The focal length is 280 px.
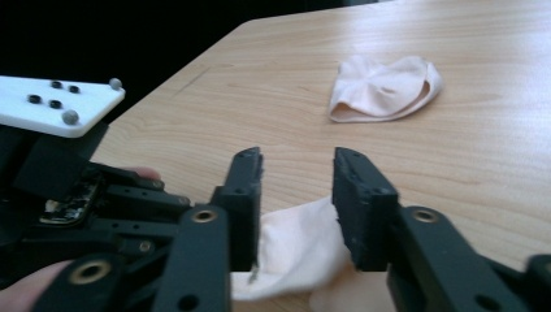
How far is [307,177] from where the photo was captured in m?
0.223

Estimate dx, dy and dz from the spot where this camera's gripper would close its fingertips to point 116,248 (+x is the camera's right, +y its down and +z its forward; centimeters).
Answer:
(-7.6, 3.3, 0.6)

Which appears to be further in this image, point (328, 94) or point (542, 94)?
point (328, 94)

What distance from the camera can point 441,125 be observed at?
0.712 ft

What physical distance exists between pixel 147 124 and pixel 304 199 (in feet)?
0.921

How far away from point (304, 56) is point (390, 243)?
352 millimetres

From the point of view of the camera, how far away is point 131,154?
1.125 feet

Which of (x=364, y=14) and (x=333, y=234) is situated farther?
(x=364, y=14)

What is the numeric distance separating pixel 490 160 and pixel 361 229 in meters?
0.156

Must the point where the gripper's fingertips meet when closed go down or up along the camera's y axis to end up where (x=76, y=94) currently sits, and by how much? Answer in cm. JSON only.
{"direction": "up", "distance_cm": 3.7}

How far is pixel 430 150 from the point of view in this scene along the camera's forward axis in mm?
203

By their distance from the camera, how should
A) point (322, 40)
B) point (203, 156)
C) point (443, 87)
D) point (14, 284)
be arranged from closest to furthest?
point (14, 284), point (443, 87), point (203, 156), point (322, 40)

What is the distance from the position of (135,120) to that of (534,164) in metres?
0.440

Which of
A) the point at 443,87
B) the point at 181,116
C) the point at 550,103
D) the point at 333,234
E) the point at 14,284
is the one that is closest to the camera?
the point at 14,284

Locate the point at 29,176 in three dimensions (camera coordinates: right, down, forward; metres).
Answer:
(-0.101, 0.008, 0.115)

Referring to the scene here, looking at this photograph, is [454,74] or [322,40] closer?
[454,74]

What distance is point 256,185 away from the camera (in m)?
0.082

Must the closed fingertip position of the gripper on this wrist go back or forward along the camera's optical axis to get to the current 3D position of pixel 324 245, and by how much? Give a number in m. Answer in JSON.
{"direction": "forward", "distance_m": 0.051}

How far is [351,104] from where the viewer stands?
0.248 meters

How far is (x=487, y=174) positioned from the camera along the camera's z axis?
0.175 metres

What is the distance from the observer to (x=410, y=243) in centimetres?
6.5

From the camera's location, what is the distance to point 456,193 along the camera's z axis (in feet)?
0.566

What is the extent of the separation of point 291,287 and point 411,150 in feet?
0.431

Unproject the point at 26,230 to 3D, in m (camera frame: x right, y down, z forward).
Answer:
(-0.106, 0.032, 0.120)

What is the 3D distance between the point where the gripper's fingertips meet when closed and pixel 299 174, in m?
0.116

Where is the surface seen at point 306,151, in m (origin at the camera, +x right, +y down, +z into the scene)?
(0.027, -0.004, 0.245)

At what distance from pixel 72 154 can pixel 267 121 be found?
7.69 inches
